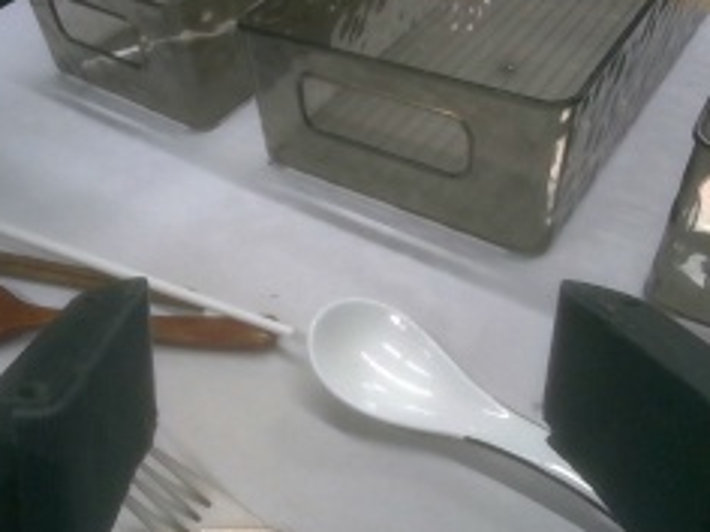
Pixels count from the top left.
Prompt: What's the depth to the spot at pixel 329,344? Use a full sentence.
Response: The spot at pixel 329,344 is at a depth of 23.9 cm.

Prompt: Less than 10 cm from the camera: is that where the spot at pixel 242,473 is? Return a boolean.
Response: false

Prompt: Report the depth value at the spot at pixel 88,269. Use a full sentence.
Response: Relative to the camera, the spot at pixel 88,269 sits at a depth of 29.6 cm.

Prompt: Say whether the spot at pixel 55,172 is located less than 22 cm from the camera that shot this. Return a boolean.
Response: false

